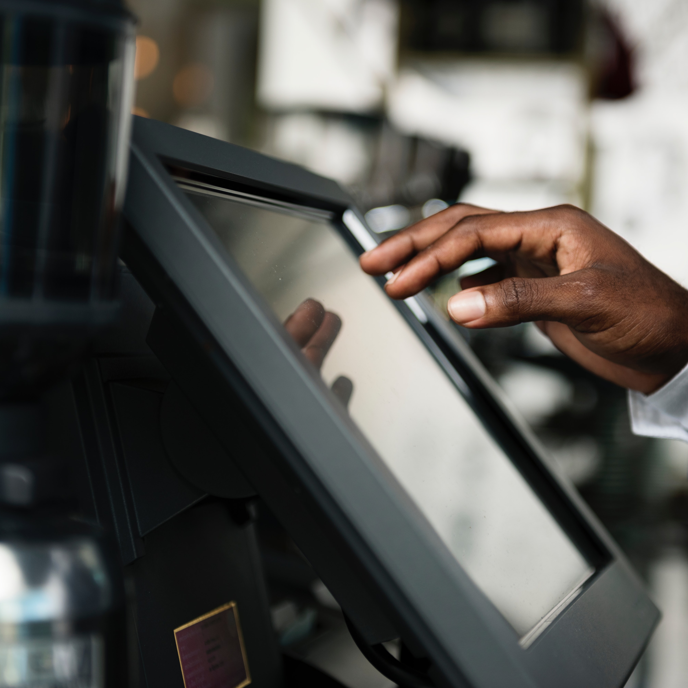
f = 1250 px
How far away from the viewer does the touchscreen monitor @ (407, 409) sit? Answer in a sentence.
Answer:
The estimated depth of the touchscreen monitor @ (407, 409) from the camera is 66.5 cm.
